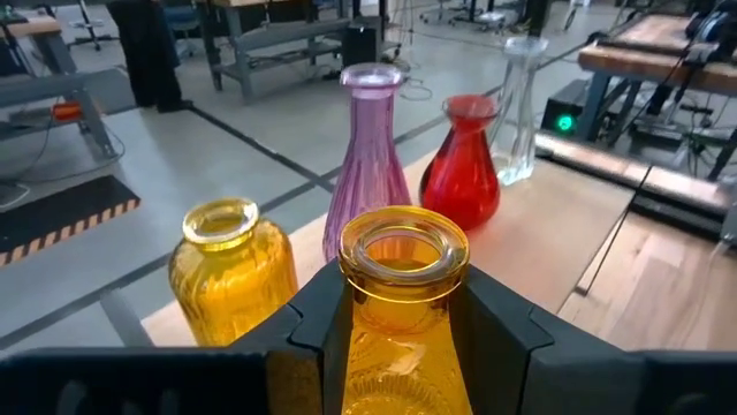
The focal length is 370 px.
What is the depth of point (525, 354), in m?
0.063
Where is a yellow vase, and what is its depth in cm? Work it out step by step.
Location: (232, 264)
Opposite edges: (175, 293), (288, 240)
Apparent size = √((288 - 175)² + (293 - 240)²) = 125 px
Actual size ≈ 5.7 cm
Depth = focal length · actual size / apparent size = 370 · 5.7 / 125 = 16.9 cm
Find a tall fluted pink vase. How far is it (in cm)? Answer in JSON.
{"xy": [372, 185], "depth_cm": 22.3}
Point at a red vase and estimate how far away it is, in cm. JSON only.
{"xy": [458, 185], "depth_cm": 29.4}
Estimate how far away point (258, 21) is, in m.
3.346
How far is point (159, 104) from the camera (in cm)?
322.0
